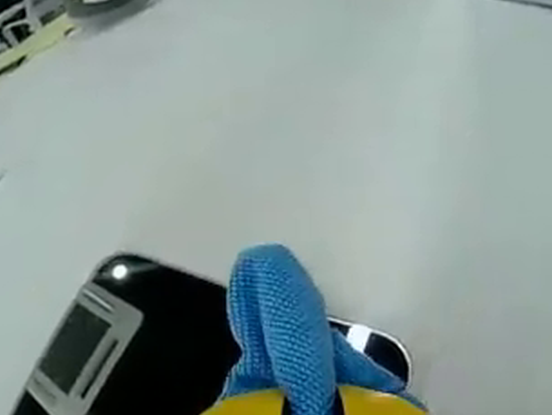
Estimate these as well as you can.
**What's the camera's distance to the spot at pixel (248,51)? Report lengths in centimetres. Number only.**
33.5

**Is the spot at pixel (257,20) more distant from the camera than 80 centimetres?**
No

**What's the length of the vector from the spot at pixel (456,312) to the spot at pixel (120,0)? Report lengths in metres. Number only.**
0.638

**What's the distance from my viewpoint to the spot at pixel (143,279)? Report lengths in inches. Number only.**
7.0

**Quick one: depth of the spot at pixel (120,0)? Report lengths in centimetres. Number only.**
52.6

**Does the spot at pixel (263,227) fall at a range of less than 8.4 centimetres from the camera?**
No

